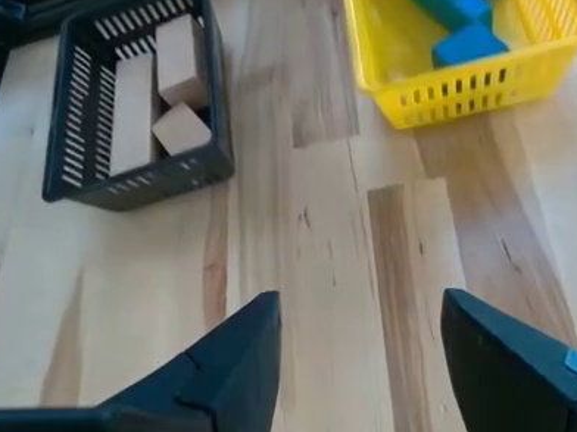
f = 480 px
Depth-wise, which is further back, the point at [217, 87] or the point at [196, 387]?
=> The point at [217, 87]
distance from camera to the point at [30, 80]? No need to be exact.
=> Roughly 438 millimetres
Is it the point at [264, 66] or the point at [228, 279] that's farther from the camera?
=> The point at [264, 66]
